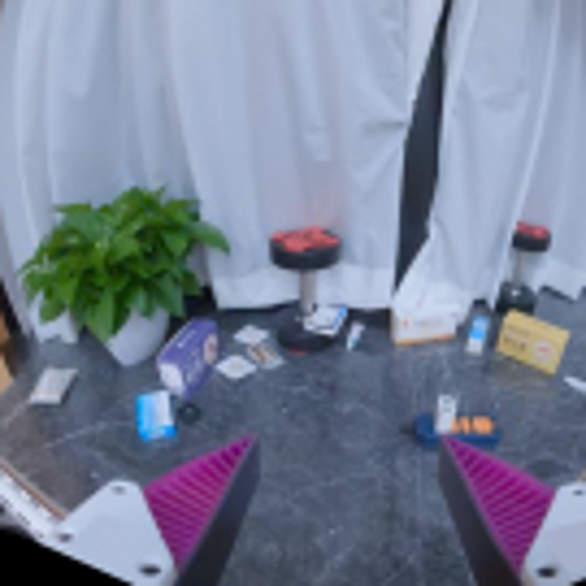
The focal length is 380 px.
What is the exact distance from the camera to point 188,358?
783mm

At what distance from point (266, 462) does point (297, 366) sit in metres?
0.282

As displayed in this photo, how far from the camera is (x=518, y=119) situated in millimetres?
695

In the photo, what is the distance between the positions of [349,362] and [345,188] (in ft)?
1.309

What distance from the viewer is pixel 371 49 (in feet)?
2.033

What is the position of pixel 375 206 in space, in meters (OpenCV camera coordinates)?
(0.184, -0.199, 0.837)

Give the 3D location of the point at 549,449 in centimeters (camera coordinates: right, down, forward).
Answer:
(48.7, 31.0, 57.0)

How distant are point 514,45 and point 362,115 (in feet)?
1.306

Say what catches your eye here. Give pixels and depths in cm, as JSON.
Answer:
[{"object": "potted plant", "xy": [119, 262], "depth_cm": 67.9}, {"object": "white curtain", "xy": [345, 32], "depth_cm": 59.0}, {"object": "dark bottle", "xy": [475, 332], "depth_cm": 88.6}]

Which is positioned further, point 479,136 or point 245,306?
point 245,306

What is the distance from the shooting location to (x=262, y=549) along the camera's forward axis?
474 millimetres

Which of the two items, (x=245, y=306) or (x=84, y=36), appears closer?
(x=84, y=36)

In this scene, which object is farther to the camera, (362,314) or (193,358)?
(362,314)

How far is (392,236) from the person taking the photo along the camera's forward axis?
882mm

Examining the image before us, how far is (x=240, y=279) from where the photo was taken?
0.989m

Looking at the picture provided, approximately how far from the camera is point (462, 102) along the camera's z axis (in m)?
0.706

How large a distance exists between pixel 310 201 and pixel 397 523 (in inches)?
26.99

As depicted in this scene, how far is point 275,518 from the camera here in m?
0.526
